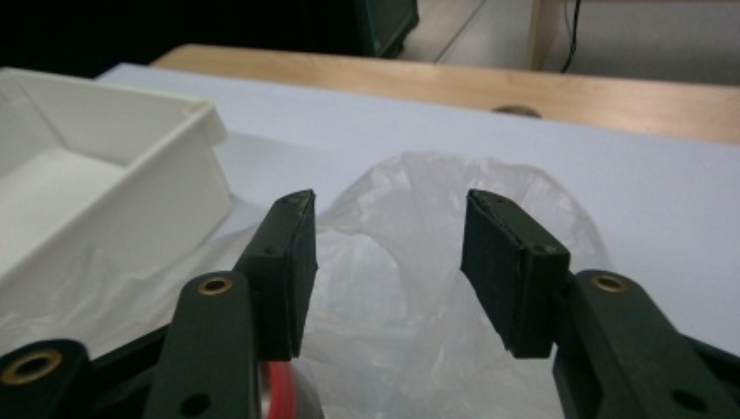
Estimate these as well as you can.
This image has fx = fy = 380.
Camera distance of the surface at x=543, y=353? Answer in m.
0.078 m.
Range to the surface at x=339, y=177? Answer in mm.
289 mm from the camera.
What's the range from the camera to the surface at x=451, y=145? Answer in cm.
Its depth is about 28.9 cm.
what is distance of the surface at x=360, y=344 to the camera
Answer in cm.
I'd estimate 18.7 cm.
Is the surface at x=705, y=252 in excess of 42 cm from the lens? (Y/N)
N.
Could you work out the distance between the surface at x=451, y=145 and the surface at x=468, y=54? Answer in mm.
I'd say 1627 mm.
